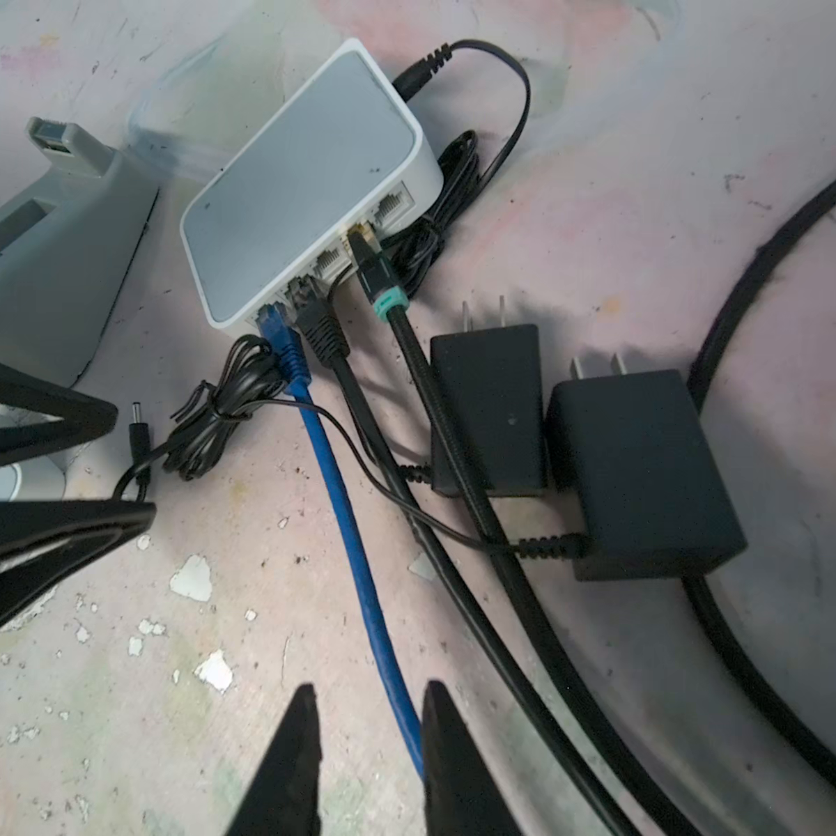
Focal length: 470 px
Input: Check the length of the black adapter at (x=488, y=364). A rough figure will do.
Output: 2 in.
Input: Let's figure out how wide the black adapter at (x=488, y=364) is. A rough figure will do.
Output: 1 in.
